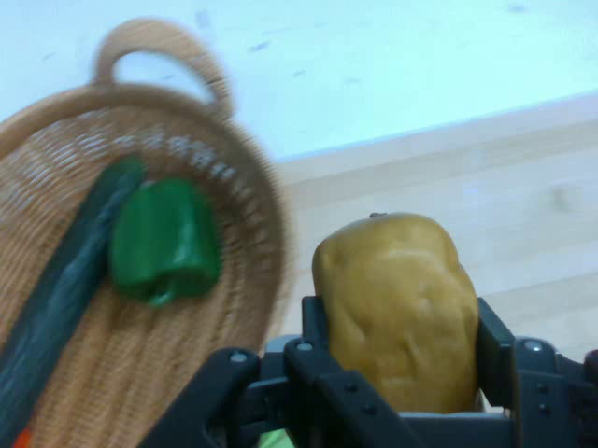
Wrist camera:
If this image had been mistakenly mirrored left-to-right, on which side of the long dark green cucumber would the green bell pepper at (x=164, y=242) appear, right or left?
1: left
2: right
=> 1
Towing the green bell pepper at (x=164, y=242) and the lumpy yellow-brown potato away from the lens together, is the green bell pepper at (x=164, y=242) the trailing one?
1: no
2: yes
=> 1
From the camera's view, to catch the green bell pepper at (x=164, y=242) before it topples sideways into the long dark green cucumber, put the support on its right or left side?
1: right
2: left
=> 2
